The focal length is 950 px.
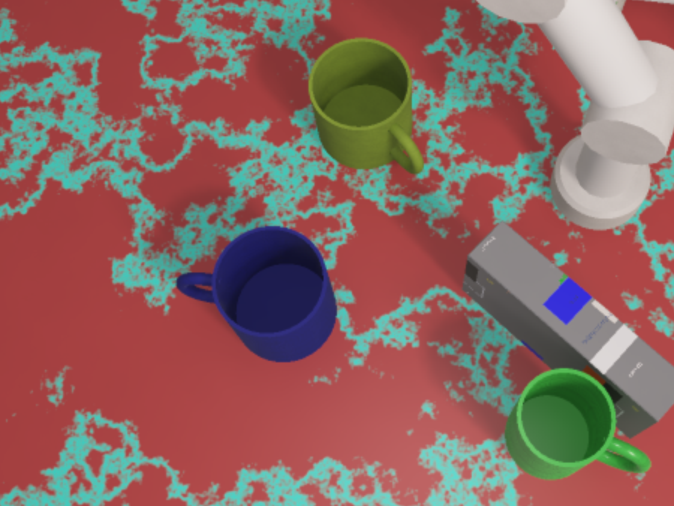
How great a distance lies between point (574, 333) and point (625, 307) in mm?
119

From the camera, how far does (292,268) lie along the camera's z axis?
0.80 meters

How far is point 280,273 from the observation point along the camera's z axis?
2.628ft

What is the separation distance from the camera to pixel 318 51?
870 mm

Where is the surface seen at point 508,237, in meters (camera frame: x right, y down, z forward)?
(0.127, -0.012, 0.701)

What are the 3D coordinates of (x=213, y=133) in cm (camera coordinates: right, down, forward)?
(-11.0, -10.6, 85.1)

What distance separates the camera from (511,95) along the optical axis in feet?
2.76

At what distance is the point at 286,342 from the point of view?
717mm

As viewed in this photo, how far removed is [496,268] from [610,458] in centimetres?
16.9

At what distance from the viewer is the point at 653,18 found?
0.85m

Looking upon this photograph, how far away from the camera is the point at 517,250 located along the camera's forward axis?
2.286 ft

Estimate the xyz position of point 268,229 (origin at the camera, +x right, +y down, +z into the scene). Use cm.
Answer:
(-5.1, -1.8, 72.3)

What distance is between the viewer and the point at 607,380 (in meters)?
0.67

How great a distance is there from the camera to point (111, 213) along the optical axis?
0.83 metres
